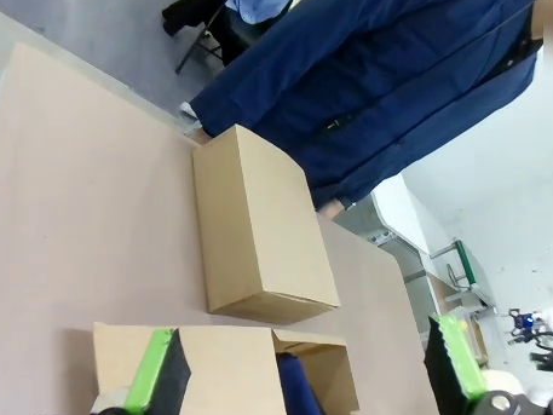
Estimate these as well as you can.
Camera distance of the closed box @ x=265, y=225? The distance between the lens and the closed box @ x=265, y=225 is 21.1 inches.
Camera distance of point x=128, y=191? The distance between the lens and point x=128, y=191 is 19.1 inches.
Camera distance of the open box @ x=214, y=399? The distance between the lens and the open box @ x=214, y=399 is 14.6 inches.
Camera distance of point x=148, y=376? The distance between the lens and point x=148, y=376 is 4.3 inches.
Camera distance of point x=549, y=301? The distance between the lens and point x=549, y=301 is 112.4 inches.
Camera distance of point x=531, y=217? The distance between the lens and point x=531, y=217 is 126.5 inches.
